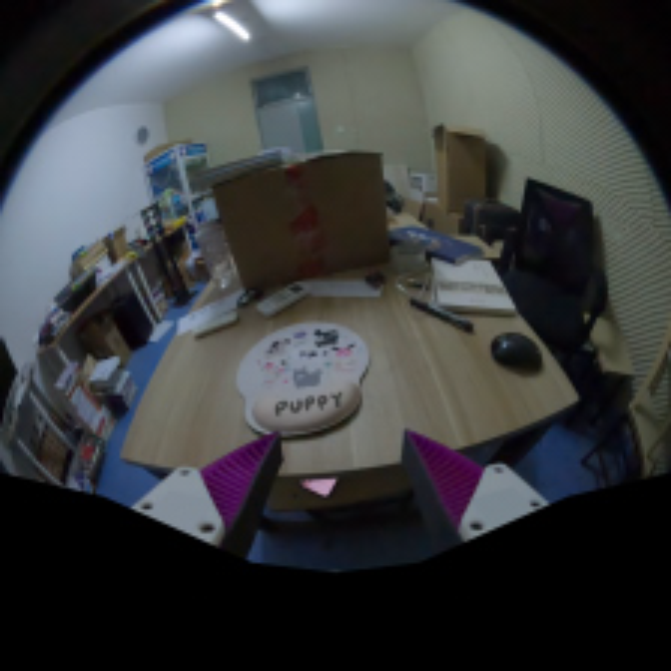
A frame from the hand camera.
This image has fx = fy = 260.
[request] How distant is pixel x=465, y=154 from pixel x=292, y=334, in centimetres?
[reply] 212.9
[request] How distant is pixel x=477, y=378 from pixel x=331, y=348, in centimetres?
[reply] 25.2
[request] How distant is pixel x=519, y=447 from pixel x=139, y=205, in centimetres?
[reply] 395.7
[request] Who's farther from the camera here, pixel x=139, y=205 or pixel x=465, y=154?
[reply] pixel x=139, y=205
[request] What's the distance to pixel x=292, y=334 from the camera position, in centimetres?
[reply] 50.8
